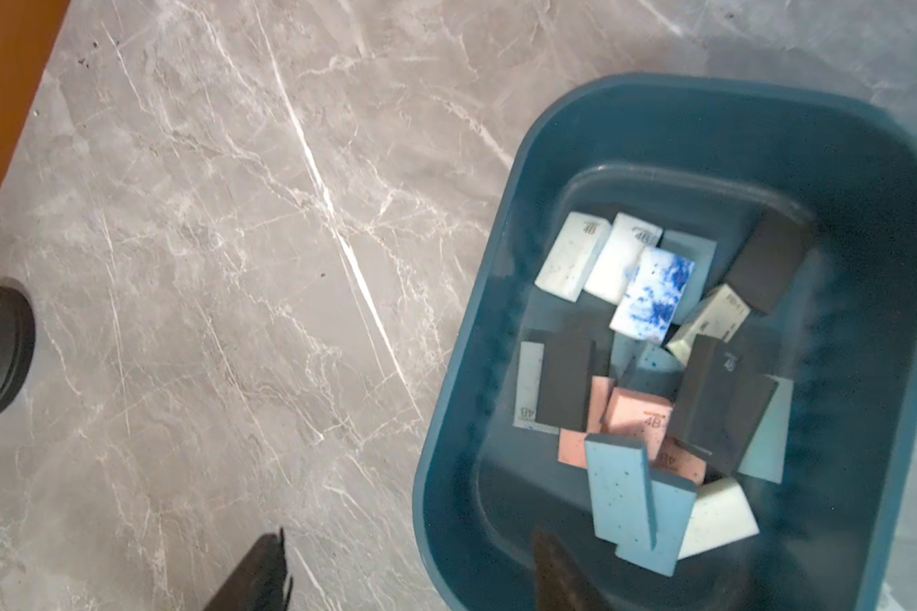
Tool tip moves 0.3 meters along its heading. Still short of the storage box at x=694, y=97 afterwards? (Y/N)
N
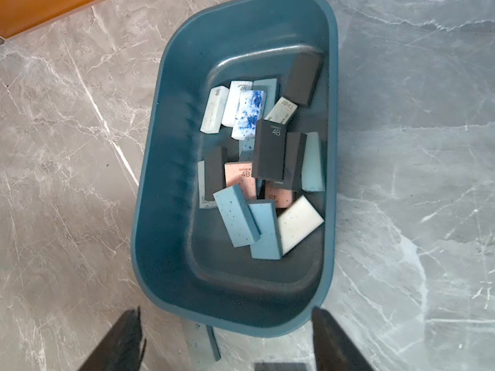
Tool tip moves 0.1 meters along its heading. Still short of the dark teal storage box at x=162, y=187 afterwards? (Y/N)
Y
